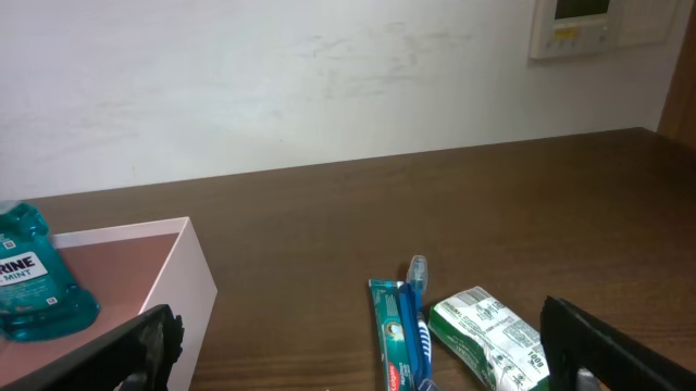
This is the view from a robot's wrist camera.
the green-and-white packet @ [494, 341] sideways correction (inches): right: 4.1
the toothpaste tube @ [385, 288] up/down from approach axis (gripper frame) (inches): down: 5.7
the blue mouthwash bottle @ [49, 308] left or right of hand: left
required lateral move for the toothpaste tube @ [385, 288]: right
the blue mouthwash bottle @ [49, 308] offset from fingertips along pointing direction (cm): 16.6
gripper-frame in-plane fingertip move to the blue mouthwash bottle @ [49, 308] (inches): left: 10.4, then down: 5.9
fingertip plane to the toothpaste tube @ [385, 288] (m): 0.191
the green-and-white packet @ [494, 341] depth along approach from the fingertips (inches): 4.3
